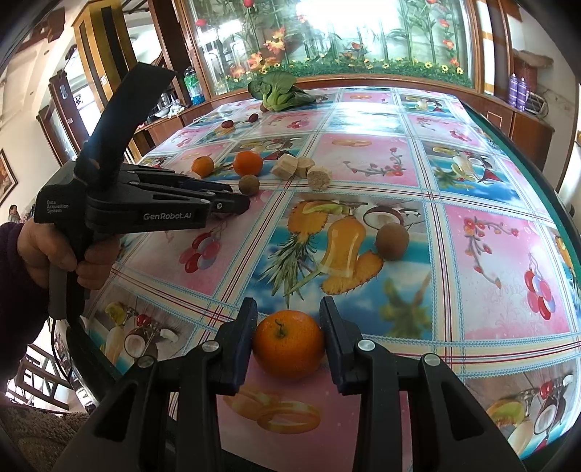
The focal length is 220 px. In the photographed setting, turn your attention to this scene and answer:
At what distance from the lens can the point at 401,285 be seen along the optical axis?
4.93 inches

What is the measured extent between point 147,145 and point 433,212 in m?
2.397

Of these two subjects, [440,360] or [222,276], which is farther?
[222,276]

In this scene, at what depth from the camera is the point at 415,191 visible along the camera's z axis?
0.596ft

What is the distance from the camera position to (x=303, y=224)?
0.179 meters

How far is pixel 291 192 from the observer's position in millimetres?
213

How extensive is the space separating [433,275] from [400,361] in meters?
0.082

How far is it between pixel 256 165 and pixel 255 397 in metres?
0.219

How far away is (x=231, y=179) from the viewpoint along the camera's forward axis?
0.843 ft

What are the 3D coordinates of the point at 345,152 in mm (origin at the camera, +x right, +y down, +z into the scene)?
(70, -114, 251)

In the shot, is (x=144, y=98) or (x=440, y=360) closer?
(x=440, y=360)

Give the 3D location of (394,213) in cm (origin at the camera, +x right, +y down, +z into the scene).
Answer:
(8.7, -2.6, 16.7)

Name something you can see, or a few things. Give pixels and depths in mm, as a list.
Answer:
- orange (288, 343): 87 mm

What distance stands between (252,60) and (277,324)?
152.2 centimetres

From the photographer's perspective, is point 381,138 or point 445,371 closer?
point 445,371

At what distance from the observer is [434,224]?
0.493ft

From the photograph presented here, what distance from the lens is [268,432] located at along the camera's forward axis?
8.1cm

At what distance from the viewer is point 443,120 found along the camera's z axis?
1.005 feet
